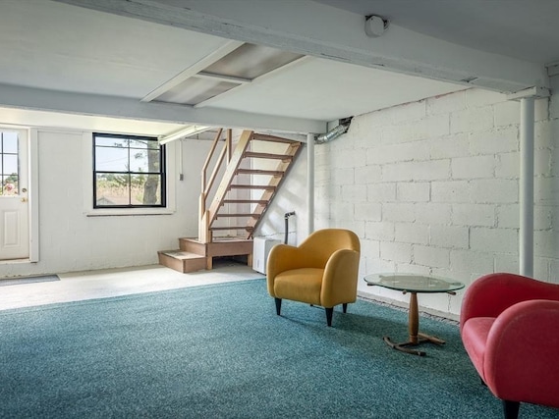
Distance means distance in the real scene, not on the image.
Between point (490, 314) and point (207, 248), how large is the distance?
454cm

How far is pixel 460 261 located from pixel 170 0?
3.22m

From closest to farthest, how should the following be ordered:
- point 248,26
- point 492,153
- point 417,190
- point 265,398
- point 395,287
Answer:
point 248,26 < point 265,398 < point 395,287 < point 492,153 < point 417,190

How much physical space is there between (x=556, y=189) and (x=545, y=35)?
3.79 ft

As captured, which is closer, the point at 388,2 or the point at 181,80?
the point at 388,2

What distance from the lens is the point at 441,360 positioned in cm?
281

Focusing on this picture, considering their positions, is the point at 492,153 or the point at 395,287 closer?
the point at 395,287

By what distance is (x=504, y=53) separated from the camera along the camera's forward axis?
2.82 m

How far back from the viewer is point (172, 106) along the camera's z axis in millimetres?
4198

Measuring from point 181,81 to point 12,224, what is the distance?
4248 millimetres

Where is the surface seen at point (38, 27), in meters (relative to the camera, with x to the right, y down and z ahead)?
(-1.37, -1.04, 2.33)

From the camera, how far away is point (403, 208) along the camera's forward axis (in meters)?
4.27

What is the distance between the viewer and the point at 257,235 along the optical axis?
22.6ft

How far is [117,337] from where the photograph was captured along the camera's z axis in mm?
3279

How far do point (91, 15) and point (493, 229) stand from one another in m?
3.32

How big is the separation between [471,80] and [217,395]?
2631 millimetres

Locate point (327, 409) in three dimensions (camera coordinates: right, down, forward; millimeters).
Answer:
(251, 1047, 2155)

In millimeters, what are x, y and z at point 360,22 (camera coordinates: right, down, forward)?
(433, -1009, 2220)

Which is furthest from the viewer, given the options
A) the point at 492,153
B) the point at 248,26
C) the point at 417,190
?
the point at 417,190

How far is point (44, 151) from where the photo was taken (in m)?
6.06

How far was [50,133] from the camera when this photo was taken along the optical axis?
610 centimetres

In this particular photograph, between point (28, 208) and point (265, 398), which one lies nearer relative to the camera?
point (265, 398)

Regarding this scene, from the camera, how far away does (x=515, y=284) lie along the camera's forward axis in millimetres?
2436
